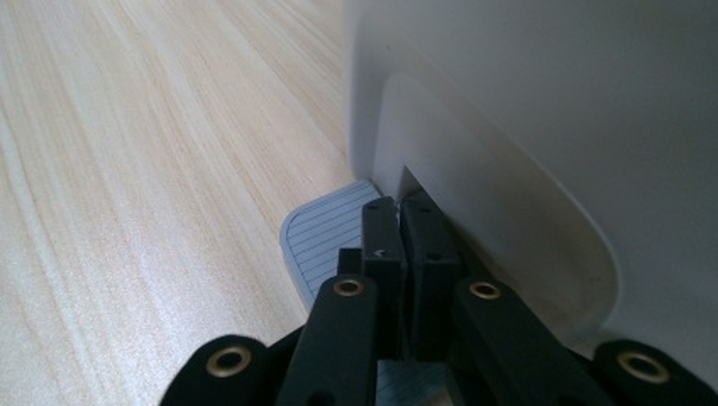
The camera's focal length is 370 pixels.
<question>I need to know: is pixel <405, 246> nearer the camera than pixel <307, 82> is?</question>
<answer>yes</answer>
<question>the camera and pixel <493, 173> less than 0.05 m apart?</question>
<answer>no</answer>
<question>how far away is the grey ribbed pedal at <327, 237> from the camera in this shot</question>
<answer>0.101 m</answer>
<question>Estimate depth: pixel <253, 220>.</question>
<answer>0.127 m</answer>
